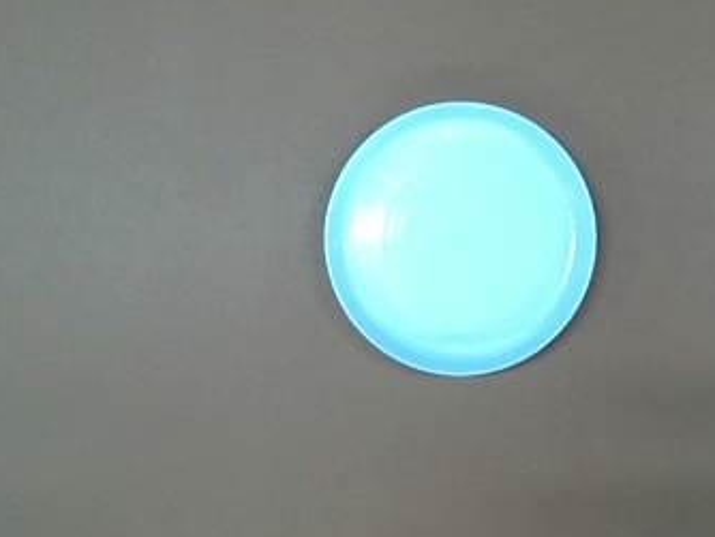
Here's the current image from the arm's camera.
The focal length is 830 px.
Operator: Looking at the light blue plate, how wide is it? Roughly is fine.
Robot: Approx. 19 cm.
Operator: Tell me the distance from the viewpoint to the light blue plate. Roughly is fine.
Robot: Approx. 58 cm.
